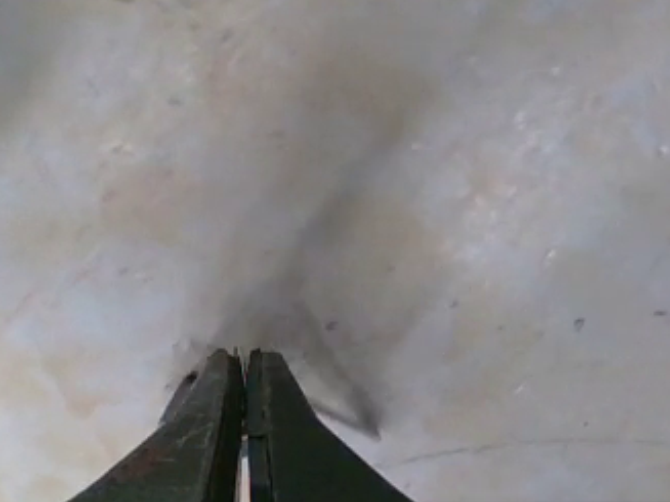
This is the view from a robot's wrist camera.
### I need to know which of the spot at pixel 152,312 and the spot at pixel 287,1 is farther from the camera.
The spot at pixel 152,312

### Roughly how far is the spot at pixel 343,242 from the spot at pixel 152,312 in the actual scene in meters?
0.047 m

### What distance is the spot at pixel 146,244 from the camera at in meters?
0.176 m

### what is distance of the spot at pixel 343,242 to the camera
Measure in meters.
0.174 m

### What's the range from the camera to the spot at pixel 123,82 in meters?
0.163 m

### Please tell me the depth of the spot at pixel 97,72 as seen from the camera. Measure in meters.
0.162 m

